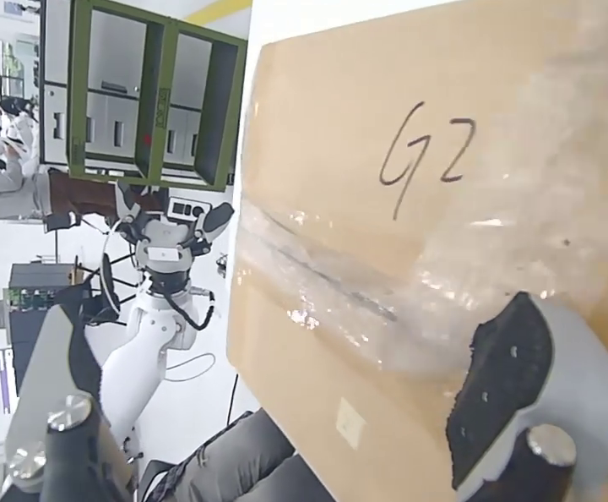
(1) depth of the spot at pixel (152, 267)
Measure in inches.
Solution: 20.4in
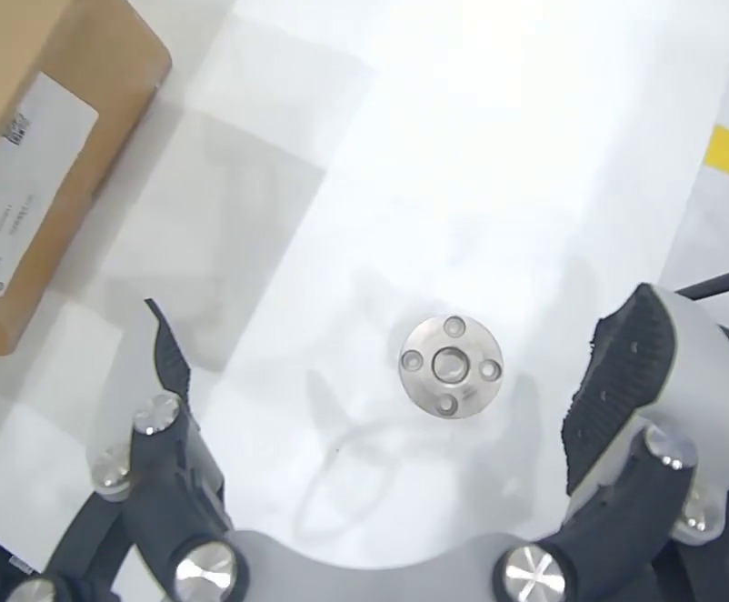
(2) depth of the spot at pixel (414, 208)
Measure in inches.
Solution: 10.6in
